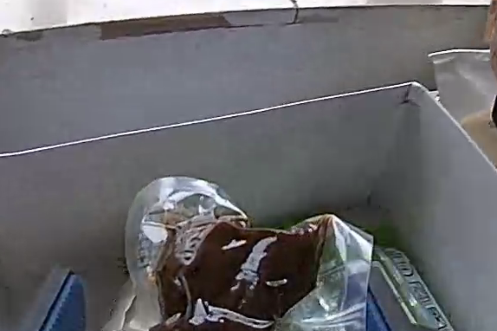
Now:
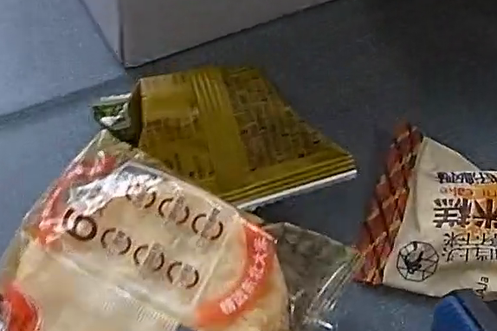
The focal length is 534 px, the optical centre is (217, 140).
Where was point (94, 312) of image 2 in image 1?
out of view
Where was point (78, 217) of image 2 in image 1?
out of view
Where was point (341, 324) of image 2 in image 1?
out of view
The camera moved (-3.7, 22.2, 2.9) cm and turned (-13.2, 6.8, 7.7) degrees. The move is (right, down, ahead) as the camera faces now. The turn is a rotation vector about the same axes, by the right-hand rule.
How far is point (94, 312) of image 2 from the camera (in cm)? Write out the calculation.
Same point in image 1: out of view, so can't triangulate
Depth by eye ≈ 12.8 cm
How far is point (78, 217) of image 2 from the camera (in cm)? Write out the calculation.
Same point in image 1: out of view, so can't triangulate
Depth by eye ≈ 13.5 cm
